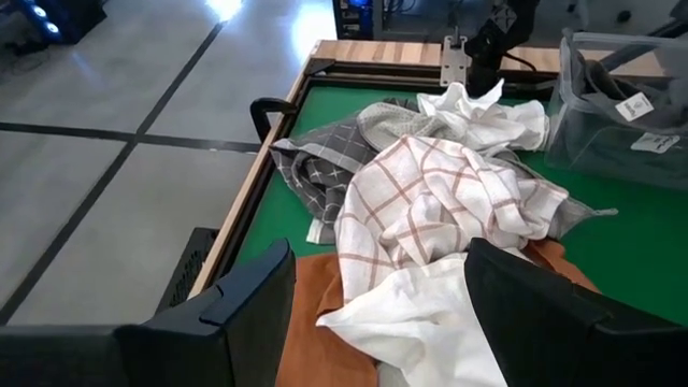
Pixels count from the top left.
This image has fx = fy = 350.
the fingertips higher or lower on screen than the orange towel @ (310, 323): higher
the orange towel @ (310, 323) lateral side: left
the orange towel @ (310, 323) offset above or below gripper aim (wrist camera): down: 242 millimetres
